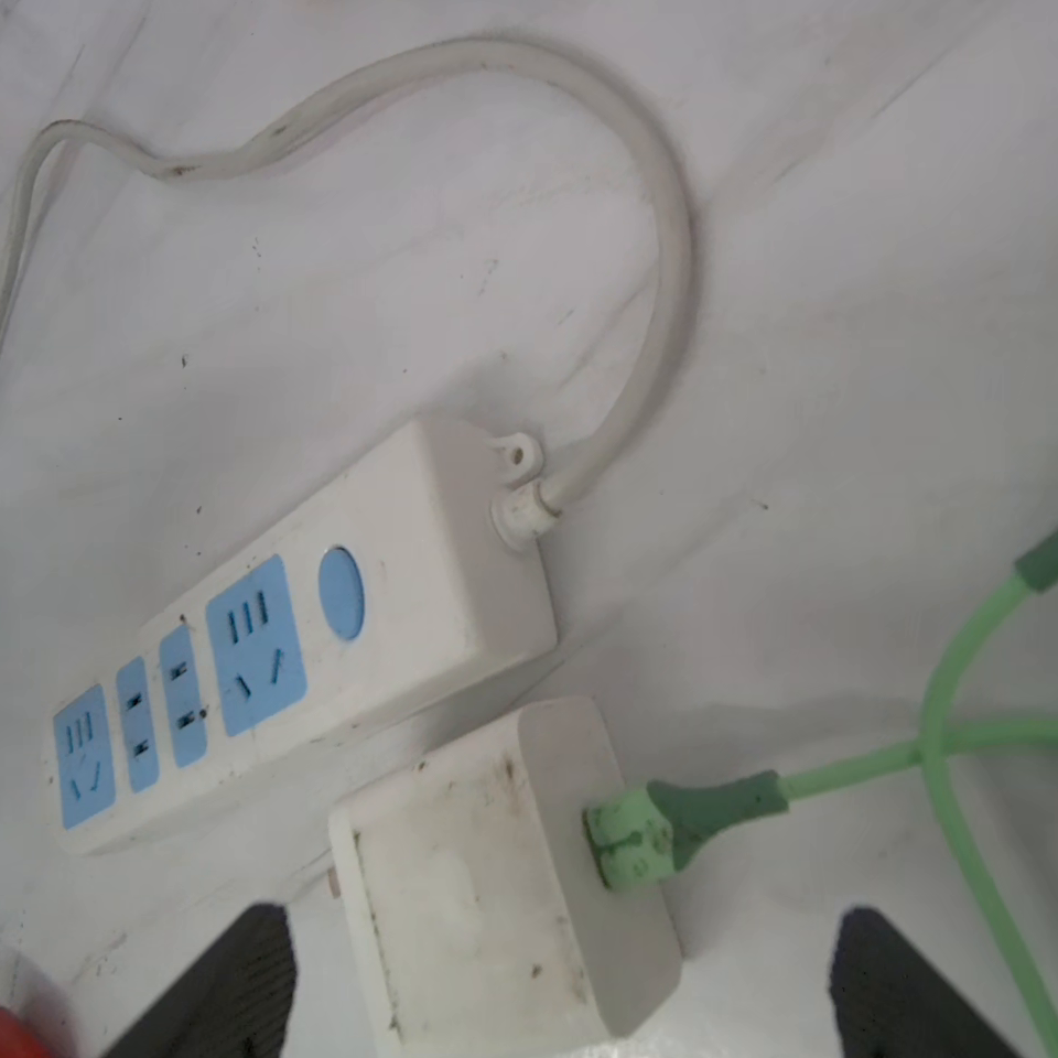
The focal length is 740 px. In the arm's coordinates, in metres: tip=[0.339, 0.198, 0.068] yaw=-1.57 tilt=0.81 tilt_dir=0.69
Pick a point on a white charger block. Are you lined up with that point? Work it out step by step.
White charger block: pixel (504, 893)
Spot straight below the gripper: (731, 861)
Gap right in the image: about -0.028 m
Gap up in the image: about -0.002 m
Image right, in the arm's axes = (cos(yaw), sin(yaw)) = (cos(-1.57), sin(-1.57)) = (0.001, -1.000)
Image up, in the arm's axes = (-sin(yaw), cos(yaw)) = (1.000, 0.001)
Move = gap right * image right + gap up * image up = -0.028 * (0.001, -1.000) + (-0.002) * (1.000, 0.001) = (-0.002, 0.028) m
New position = tip + move = (0.339, 0.198) + (-0.002, 0.028) = (0.337, 0.226) m
Length of the move = sqrt((-0.002)^2 + 0.028^2) = 0.028 m
Lined up (within 0.02 m)? 0.028 >= 0.02, so no
